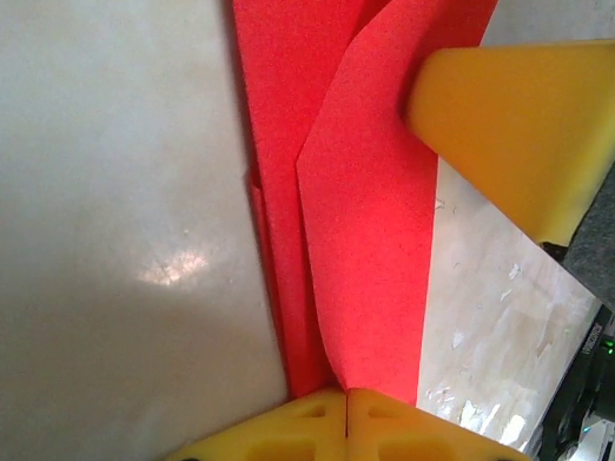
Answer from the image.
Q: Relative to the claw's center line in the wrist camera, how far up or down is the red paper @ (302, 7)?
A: up by 7.3 cm
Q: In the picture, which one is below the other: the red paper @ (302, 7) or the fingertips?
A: the fingertips
